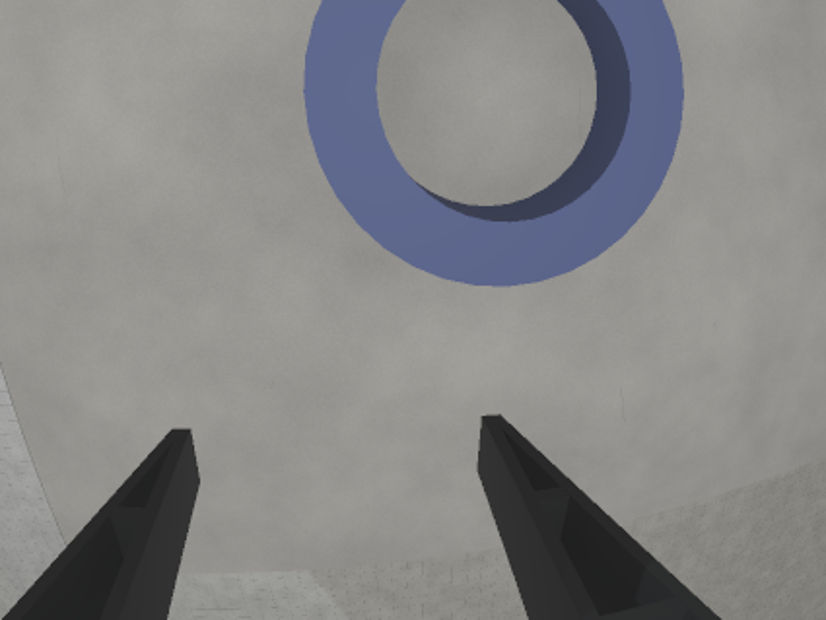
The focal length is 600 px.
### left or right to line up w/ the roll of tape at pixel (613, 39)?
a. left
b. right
b

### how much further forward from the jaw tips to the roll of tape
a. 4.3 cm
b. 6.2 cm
b

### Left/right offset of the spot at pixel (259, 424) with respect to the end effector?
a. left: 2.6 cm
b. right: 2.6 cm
a

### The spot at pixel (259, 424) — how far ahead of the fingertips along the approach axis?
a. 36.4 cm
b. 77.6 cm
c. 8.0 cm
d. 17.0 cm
c

